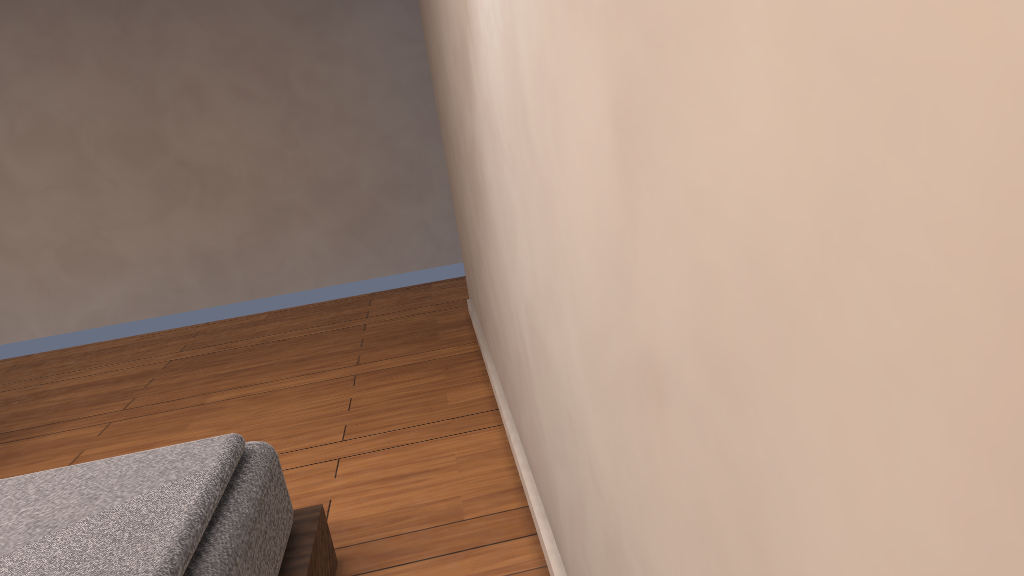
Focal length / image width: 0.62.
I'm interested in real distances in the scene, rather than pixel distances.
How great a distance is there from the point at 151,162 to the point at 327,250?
140.4 cm

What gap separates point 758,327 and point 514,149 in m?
0.86

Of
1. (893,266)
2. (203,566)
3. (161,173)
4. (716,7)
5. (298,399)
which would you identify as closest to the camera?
(893,266)

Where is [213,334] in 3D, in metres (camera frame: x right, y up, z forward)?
(-2.027, -0.316, 4.358)

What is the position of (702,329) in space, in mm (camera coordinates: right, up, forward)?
(138, -30, 464)

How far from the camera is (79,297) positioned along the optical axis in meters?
4.92

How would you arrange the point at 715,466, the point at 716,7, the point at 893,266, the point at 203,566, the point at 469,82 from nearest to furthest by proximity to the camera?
the point at 893,266 → the point at 716,7 → the point at 715,466 → the point at 203,566 → the point at 469,82

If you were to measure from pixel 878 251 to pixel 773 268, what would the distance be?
8.6 centimetres

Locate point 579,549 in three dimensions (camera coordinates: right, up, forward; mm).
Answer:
(136, -527, 1293)

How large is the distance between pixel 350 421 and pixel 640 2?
2.56 m

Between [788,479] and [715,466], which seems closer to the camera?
[788,479]

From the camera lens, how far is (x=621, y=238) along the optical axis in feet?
2.03

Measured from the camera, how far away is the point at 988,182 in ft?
0.68

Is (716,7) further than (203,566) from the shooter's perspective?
No

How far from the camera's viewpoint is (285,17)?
4.65 metres

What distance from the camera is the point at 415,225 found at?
5.18m

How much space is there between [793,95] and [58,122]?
5574 mm

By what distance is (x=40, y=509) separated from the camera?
4.461 feet

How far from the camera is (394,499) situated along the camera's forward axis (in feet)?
7.09

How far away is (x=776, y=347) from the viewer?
1.191ft

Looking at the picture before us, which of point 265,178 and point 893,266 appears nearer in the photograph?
point 893,266

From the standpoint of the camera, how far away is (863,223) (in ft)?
0.89

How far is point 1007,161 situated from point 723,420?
28.9cm
